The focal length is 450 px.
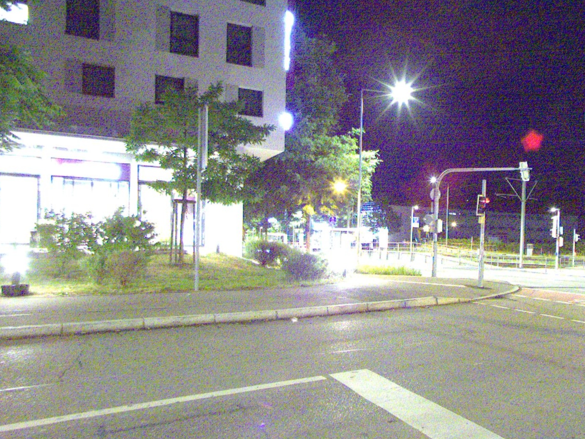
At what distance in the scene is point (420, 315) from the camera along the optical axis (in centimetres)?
826

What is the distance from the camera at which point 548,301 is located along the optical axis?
10483 mm

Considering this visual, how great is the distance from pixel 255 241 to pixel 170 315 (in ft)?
34.0

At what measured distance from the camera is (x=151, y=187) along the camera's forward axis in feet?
48.2

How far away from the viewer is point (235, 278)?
11589 millimetres

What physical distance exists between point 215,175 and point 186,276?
3.03 meters

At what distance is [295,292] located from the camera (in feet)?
32.1

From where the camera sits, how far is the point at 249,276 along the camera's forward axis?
39.8ft

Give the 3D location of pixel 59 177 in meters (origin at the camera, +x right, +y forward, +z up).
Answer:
(-9.46, 19.60, 1.62)

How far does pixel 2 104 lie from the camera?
9.10m

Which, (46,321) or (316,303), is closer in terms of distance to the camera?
(46,321)

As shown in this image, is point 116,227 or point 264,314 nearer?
point 264,314

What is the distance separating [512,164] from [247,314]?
68.0 ft

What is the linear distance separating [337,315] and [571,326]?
13.4 feet

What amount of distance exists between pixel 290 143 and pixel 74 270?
70.5ft

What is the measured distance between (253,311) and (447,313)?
3.79 metres

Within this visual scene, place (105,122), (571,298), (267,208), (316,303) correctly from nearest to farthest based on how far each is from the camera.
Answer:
1. (316,303)
2. (571,298)
3. (105,122)
4. (267,208)

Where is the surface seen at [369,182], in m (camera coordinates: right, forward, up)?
(5.75, 33.19, 2.63)

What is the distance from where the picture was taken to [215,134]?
1478cm

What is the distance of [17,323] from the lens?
642 centimetres

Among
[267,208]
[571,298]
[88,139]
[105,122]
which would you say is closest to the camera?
[571,298]

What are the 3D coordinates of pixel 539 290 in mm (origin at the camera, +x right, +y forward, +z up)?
(7403, 12837, -2044)

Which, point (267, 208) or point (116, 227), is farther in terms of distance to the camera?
point (267, 208)
